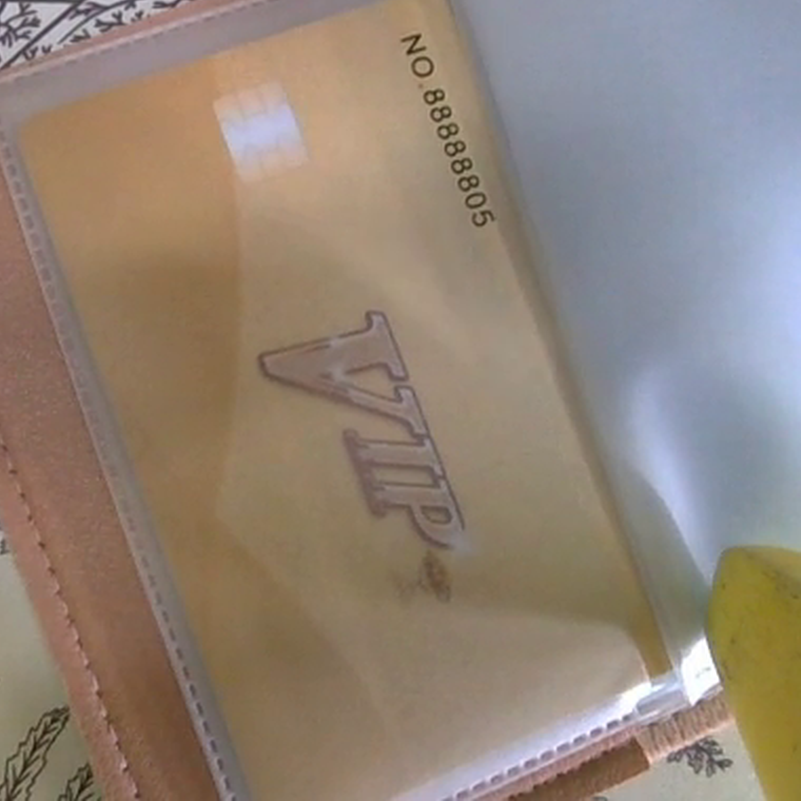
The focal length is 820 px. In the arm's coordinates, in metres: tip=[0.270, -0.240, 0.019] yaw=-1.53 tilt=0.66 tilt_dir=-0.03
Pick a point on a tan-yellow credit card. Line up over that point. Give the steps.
Tan-yellow credit card: at (308, 401)
Going straight down, the gripper lands at: (309, 596)
Error right in the image ≈ 0.000 m
Error up in the image ≈ 0.022 m
Image right, in the arm's axes = (cos(yaw), sin(yaw)) = (cos(-1.53), sin(-1.53)) = (0.041, -0.999)
Image up, in the arm's axes = (-sin(yaw), cos(yaw)) = (0.999, 0.041)
Move = error right × image right + error up × image up = 0.000 × (0.041, -0.999) + 0.022 × (0.999, 0.041) = (0.022, 0.001) m
Goal = tip + move = (0.270, -0.240) + (0.022, 0.001) = (0.292, -0.239) m
Length of the move = √(0.022² + 0.001²) = 0.022 m
Lined up to begin with (within 0.02 m)? 0.022 ≥ 0.02, so no
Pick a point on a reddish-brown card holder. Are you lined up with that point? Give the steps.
Reddish-brown card holder: at (38, 401)
Going straight down, the gripper lands at: (309, 596)
Error right in the image ≈ -0.031 m
Error up in the image ≈ 0.022 m
Image right, in the arm's axes = (cos(yaw), sin(yaw)) = (cos(-1.53), sin(-1.53)) = (0.041, -0.999)
Image up, in the arm's axes = (-sin(yaw), cos(yaw)) = (0.999, 0.041)
Move = error right × image right + error up × image up = -0.031 × (0.041, -0.999) + 0.022 × (0.999, 0.041) = (0.021, 0.032) m
Goal = tip + move = (0.270, -0.240) + (0.021, 0.032) = (0.291, -0.208) m
Length of the move = √(0.021² + 0.032²) = 0.038 m
Lined up (within 0.02 m)? 0.038 ≥ 0.02, so no
